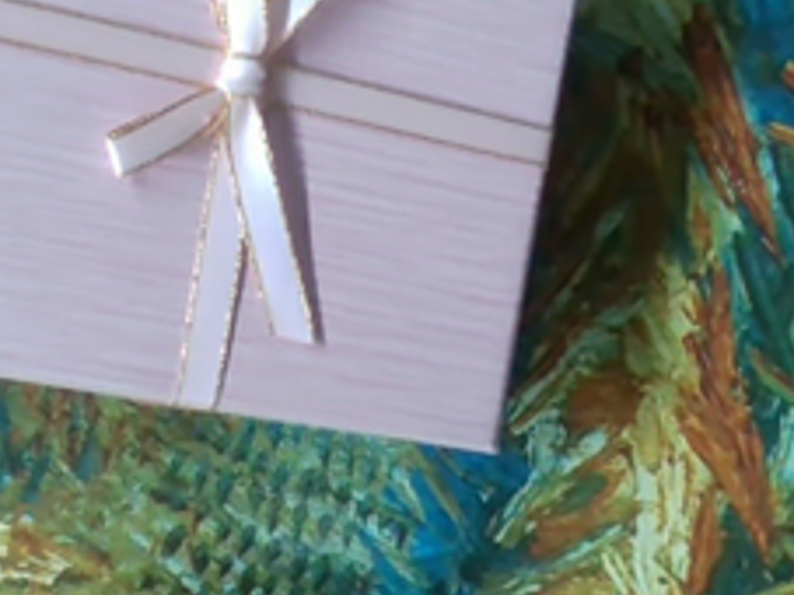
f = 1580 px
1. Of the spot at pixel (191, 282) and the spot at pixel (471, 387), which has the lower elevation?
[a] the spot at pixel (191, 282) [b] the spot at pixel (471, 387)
[b]
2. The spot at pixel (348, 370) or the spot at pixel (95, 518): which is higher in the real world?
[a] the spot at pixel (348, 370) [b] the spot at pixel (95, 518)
[a]
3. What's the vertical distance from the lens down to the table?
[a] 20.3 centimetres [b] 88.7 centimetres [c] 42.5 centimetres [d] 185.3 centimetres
[c]
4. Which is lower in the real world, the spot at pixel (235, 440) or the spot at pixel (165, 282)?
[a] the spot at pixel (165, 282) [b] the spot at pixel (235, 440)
[b]
